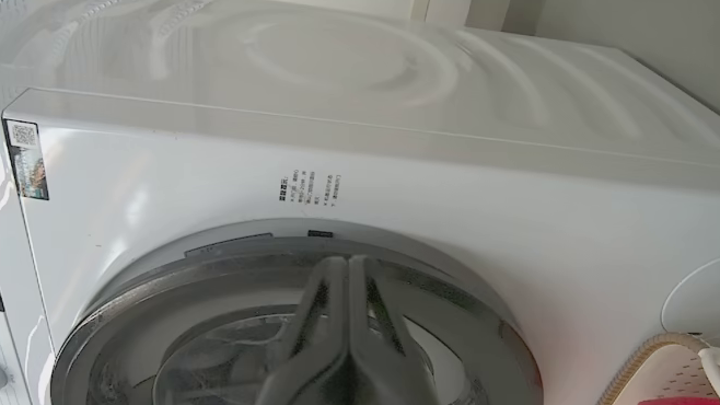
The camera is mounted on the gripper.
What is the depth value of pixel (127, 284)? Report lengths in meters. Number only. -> 0.434
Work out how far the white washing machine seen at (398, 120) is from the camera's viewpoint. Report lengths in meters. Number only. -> 0.482
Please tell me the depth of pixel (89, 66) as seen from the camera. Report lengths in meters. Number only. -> 0.467
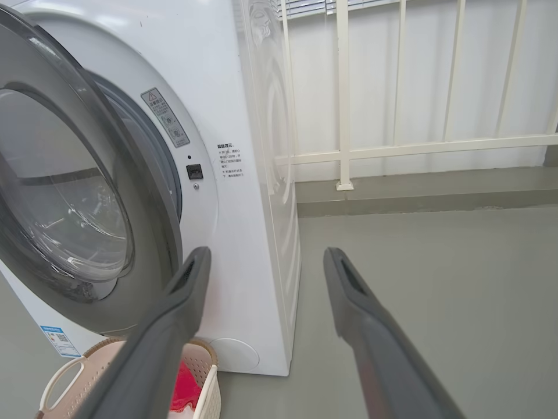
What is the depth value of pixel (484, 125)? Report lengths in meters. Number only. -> 1.243
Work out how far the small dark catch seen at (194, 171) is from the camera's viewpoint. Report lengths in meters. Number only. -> 0.422
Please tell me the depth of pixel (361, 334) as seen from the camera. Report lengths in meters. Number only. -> 0.075
